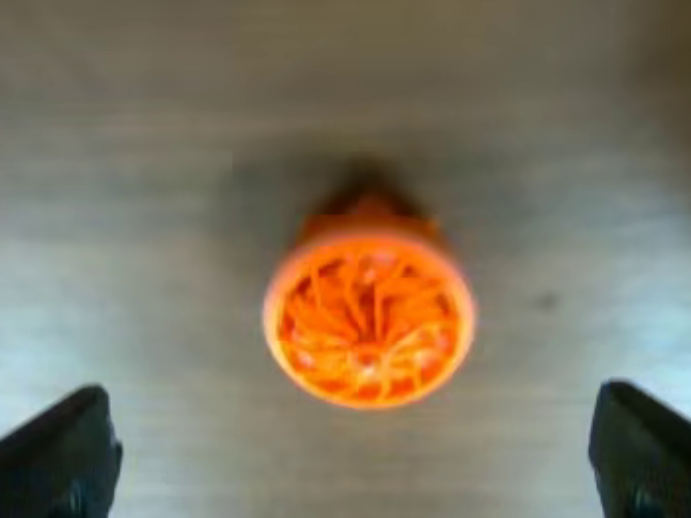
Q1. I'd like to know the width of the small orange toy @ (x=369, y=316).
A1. Approximately 1.9 in.

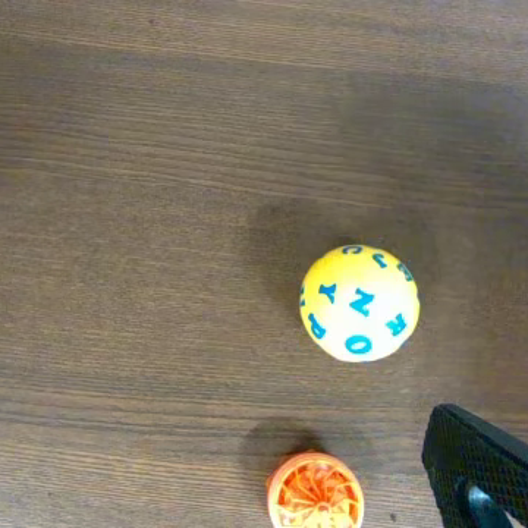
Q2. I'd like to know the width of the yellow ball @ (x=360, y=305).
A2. Approximately 2.4 in.

